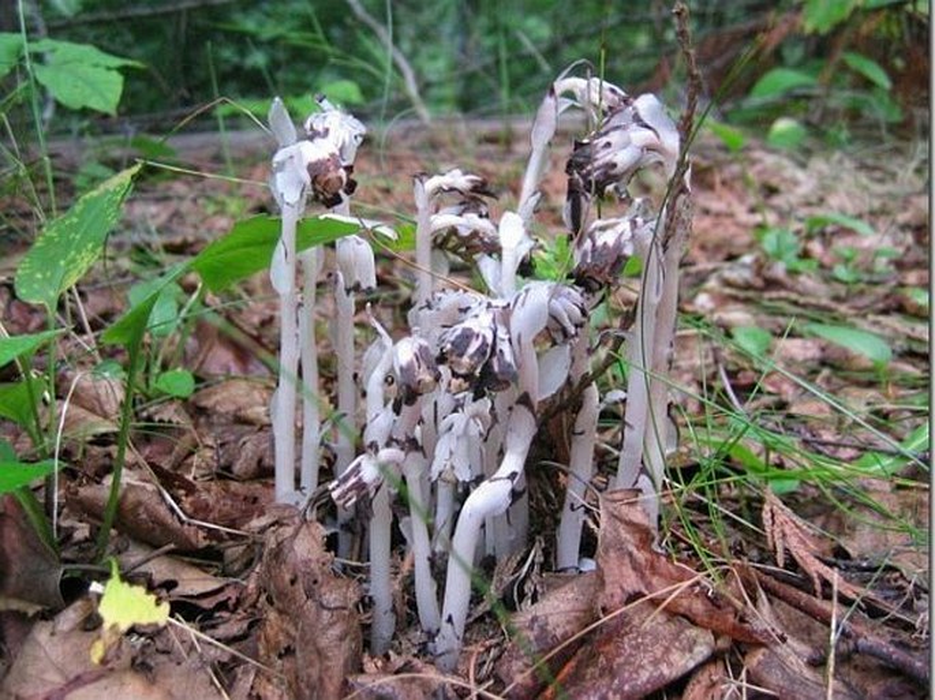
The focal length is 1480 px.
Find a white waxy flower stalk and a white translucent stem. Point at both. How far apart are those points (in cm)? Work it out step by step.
White waxy flower stalk: at (415, 465), depth ~ 48.5 cm
White translucent stem: at (666, 341), depth ~ 49.9 cm
Difference in the image plane ~ 9.4 cm
Depth difference = 49.9 - 48.5 = 1.4 cm
Straight-line distance = sqrt(difference in the image plane**2 + depth difference**2) = sqrt(9.4**2 + 1.4**2) = 9.5 cm
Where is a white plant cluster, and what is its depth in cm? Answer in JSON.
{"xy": [497, 354], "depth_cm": 45.6}
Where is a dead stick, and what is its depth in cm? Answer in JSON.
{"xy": [849, 629], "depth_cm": 49.5}
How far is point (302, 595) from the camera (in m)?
0.487
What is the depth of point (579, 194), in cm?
48.9
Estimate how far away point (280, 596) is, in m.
0.492
